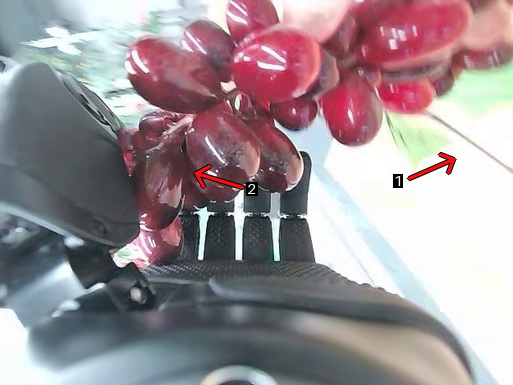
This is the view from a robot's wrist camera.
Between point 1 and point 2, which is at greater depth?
point 1
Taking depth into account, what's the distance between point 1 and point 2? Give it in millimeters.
360
